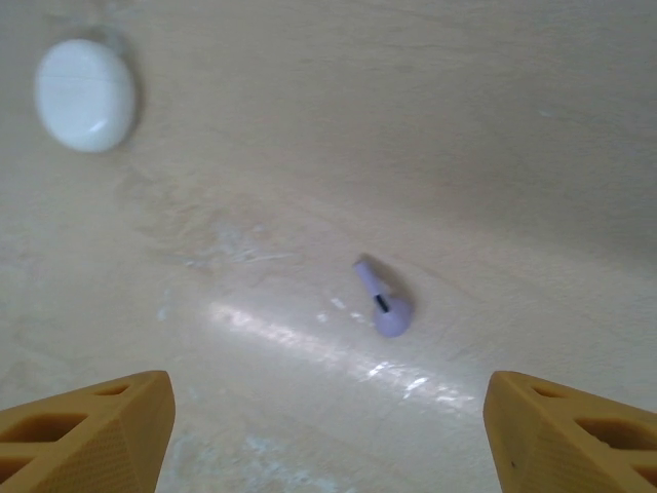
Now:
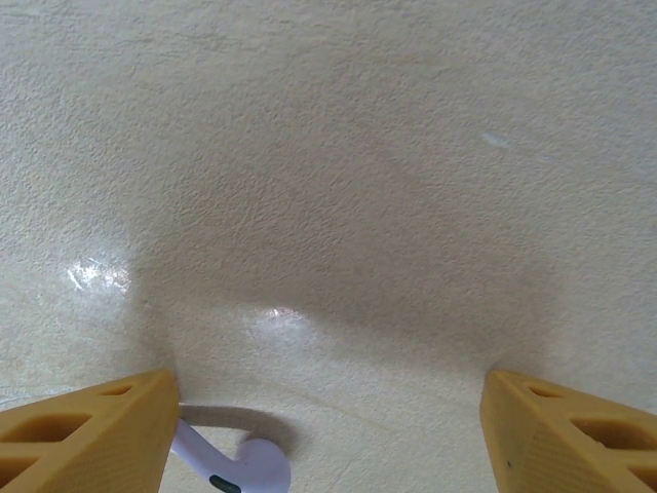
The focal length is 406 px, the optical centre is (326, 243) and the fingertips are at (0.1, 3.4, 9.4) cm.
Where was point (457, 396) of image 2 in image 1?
[524, 278]
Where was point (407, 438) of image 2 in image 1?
[490, 307]
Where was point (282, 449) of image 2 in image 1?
[408, 308]
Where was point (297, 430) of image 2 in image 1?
[419, 294]
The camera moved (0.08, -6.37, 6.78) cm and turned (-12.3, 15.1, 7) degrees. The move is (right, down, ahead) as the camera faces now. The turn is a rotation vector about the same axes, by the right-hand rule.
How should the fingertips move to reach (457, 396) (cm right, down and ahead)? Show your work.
Match in image 1: (524, 278)
Lens distortion: small
Corrected for the turn = (524, 278) rotated by (12.3, -15.1, -7) degrees = (403, 175)
Parallax in y = 175 - 396 = -221 px
Pixels from centre = 175 - 243 = -68 px
Depth = (focal length · move down - pixels from centre · move ahead) / parallax = (406 · (-6.37) - (-68) · 6.78) / (-221) = (-2586.22 - (-461.04)) / (-221) = -2125.18 / (-221) = 9.6 cm
Right of the camera = (x - centre x) · depth / focal length = (457 - 326) · 9.6 / 406 = 3.1 cm
Down from the camera = (y - centre y) · depth / focal length = (396 - 243) · 9.6 / 406 = 3.6 cm
From the fingertips = (right, down, depth) - fingertips = (3.1, 3.6, 9.6) - (0.1, 3.4, 9.4) = (3.0, 0.2, 0.2) cm
Is that point where the fingertips would close? maybe
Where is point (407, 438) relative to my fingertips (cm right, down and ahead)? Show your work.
Match in image 1: (490, 307)
Lens distortion: small
Corrected for the turn = (490, 307) rotated by (12.3, -15.1, -7) degrees = (375, 205)
Parallax in y = 205 - 438 = -233 px
Pixels from centre = 205 - 243 = -38 px
Depth = (focal length · move down - pixels from centre · move ahead) / parallax = (406 · (-6.37) - (-38) · 6.78) / (-233) = (-2586.22 - (-257.64)) / (-233) = -2328.58 / (-233) = 10.0 cm
Right of the camera = (x - centre x) · depth / focal length = (407 - 326) · 10.0 / 406 = 2.0 cm
Down from the camera = (y - centre y) · depth / focal length = (438 - 243) · 10.0 / 406 = 4.8 cm
From the fingertips = (right, down, depth) - fingertips = (2.0, 4.8, 10.0) - (0.1, 3.4, 9.4) = (1.9, 1.4, 0.6) cm
Is that point where the fingertips would close? maybe
